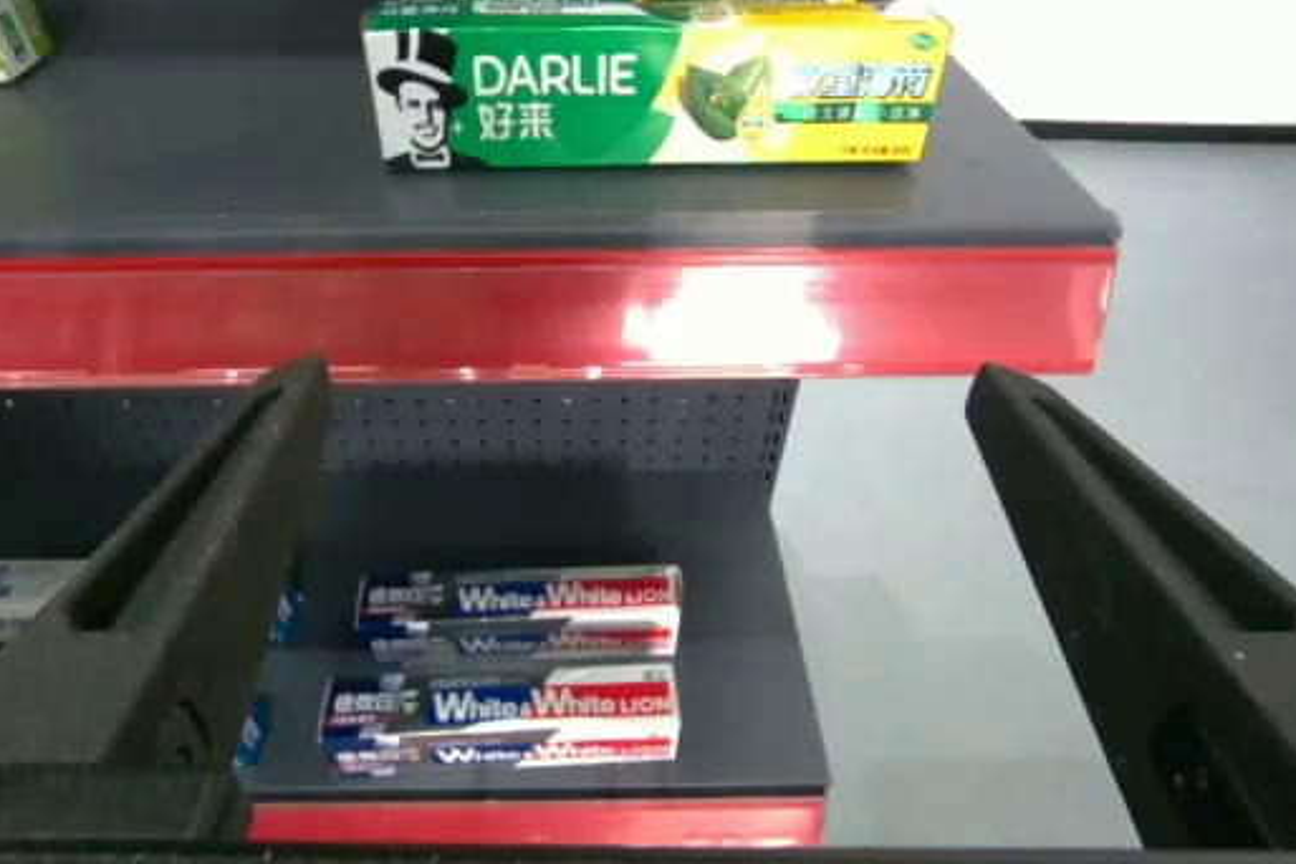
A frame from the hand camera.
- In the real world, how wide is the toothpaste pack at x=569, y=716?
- around 6.3 centimetres
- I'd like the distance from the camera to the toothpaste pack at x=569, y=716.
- around 53.4 centimetres
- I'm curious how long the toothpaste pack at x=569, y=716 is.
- around 22.8 centimetres
